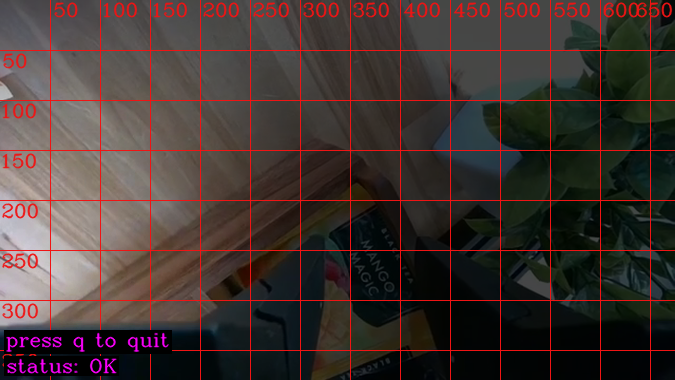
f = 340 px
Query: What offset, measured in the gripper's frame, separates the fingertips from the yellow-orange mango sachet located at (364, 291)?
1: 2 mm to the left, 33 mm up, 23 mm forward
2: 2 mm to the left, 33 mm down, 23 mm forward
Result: 2
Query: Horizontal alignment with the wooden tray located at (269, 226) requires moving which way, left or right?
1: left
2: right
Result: 1
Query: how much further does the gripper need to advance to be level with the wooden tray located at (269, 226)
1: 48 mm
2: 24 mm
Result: 2
